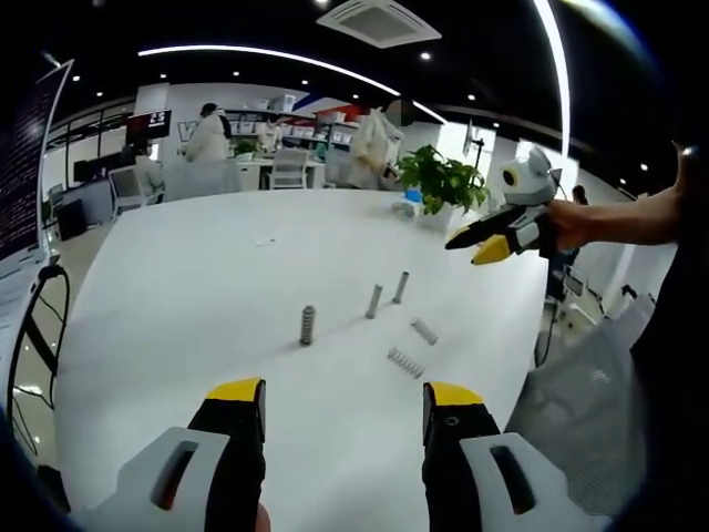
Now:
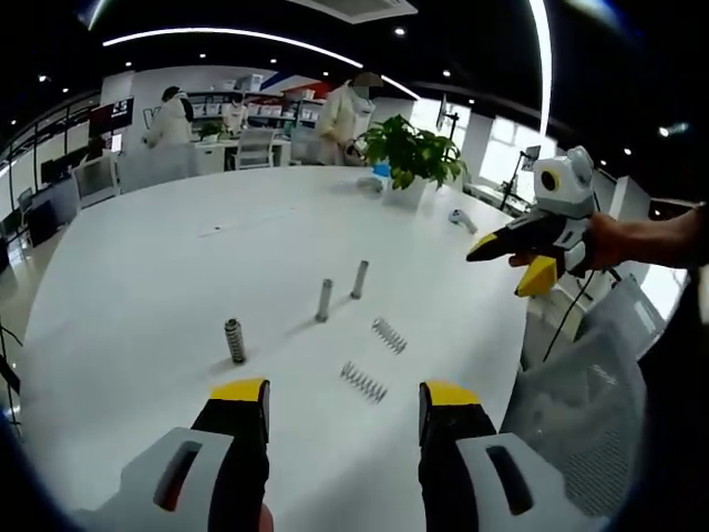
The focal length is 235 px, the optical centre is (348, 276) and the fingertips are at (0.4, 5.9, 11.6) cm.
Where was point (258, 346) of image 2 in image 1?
[321, 333]
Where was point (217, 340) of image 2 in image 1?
[281, 328]
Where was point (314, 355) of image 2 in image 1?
[365, 342]
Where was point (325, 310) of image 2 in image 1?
[373, 310]
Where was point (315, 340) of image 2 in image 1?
[365, 333]
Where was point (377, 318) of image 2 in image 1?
[414, 319]
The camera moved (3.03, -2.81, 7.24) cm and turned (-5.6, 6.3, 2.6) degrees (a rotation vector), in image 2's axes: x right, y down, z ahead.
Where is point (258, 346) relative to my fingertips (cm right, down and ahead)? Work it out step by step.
In image 1: (321, 333)
Lens distortion: too large to triangulate
Estimated depth ≈ 24.0 cm
Right of the camera ≈ -10.0 cm
Down from the camera ≈ 7.8 cm
From the fingertips = (right, down, depth) - fingertips = (-10.0, 7.8, 24.0) - (0.4, 5.9, 11.6) = (-10.4, 1.9, 12.4) cm
Is that point where the fingertips would close? no
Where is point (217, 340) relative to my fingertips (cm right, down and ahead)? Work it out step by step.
In image 1: (281, 328)
Lens distortion: too large to triangulate
Estimated depth ≈ 23.0 cm
Right of the camera ≈ -14.8 cm
Down from the camera ≈ 7.3 cm
From the fingertips = (right, down, depth) - fingertips = (-14.8, 7.3, 23.0) - (0.4, 5.9, 11.6) = (-15.2, 1.4, 11.4) cm
Is that point where the fingertips would close? no
